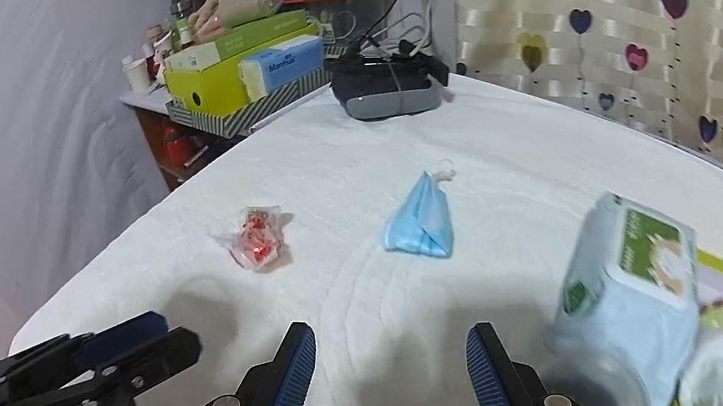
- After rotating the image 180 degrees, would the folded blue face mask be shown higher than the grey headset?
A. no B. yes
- B. yes
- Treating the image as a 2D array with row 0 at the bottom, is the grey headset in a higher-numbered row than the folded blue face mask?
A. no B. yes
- B. yes
